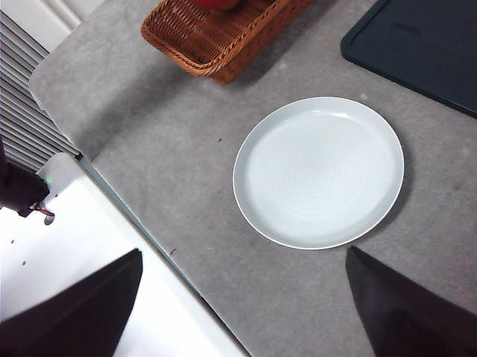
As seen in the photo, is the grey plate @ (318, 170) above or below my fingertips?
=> above
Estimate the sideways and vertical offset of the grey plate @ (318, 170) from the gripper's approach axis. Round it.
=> 8 centimeters right, then 6 centimeters down
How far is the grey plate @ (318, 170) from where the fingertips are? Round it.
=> 27 centimeters
